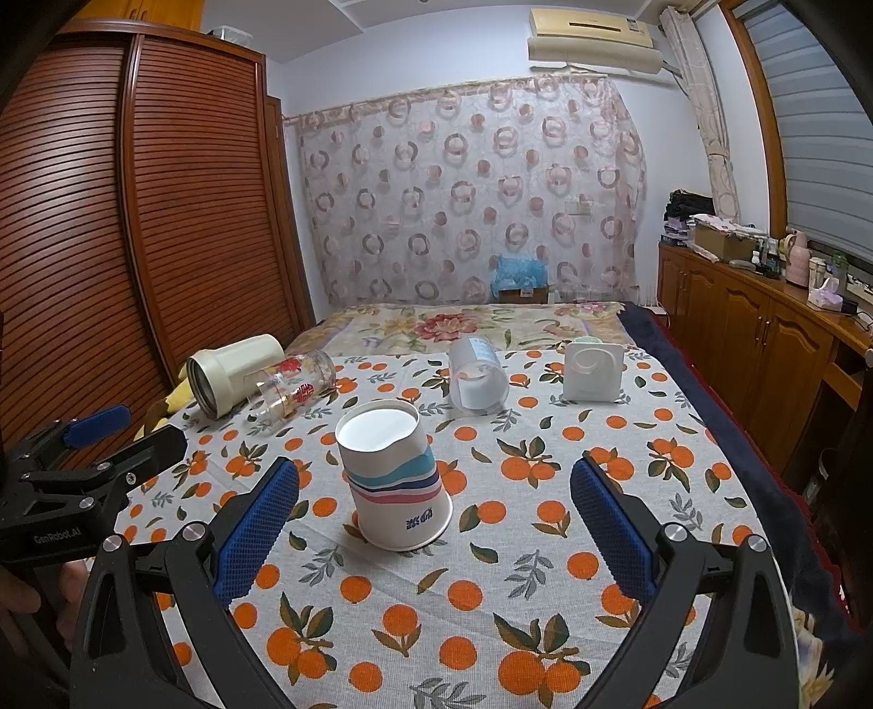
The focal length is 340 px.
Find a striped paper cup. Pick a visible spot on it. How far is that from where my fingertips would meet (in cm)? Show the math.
Where the fingertips would meet: pixel (437, 460), depth ≈ 12.9 cm
Striped paper cup: pixel (395, 475), depth ≈ 18.6 cm
Forward = object depth - fingertip depth = 18.6 - 12.9 = 5.7 cm
Right of the fingertips ≈ -2.4 cm
Down from the fingertips ≈ 2.5 cm
Distance = √(forward² + right² + down²) = √(5.7² + (-2.4)² + 2.5²) = 6.7 cm
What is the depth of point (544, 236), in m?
1.954
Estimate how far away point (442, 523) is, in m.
0.217
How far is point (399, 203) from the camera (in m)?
2.027
